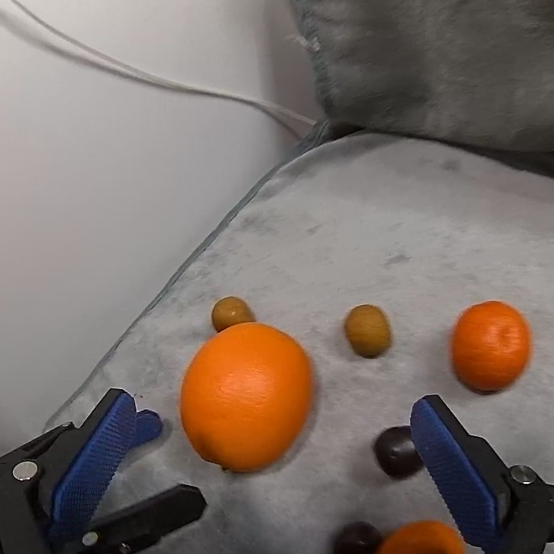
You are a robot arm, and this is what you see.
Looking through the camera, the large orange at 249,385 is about 6 inches away.
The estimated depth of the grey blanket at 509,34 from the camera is 5 inches.
